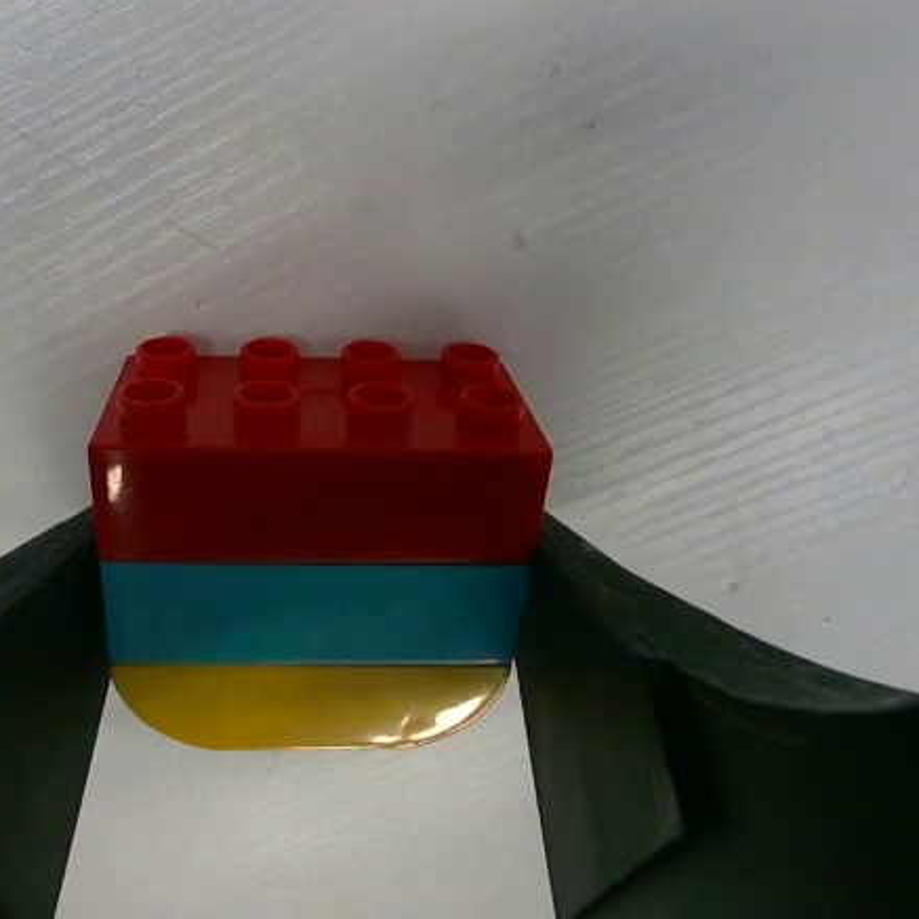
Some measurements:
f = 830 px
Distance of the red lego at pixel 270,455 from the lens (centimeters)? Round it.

Roughly 11 centimeters.

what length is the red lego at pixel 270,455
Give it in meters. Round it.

Approximately 0.06 meters.

